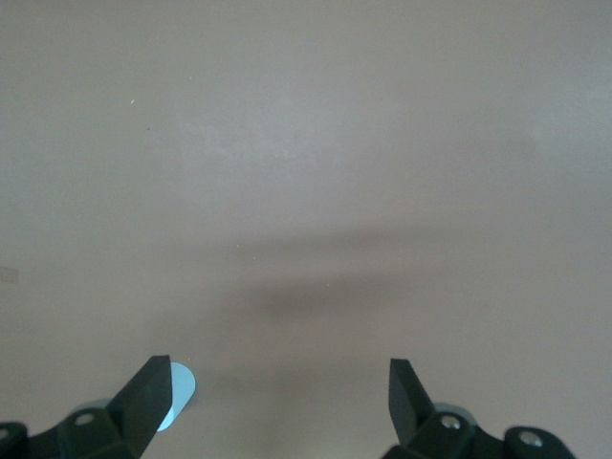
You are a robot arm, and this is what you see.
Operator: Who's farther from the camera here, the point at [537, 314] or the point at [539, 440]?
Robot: the point at [537, 314]
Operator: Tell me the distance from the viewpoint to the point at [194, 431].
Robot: approximately 614 mm
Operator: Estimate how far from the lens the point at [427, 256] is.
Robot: approximately 591 mm
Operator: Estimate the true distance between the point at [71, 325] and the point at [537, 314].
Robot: approximately 758 mm
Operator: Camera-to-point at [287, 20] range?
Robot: approximately 533 mm
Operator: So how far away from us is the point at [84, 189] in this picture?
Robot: approximately 552 mm
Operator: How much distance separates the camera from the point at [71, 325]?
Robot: approximately 580 mm
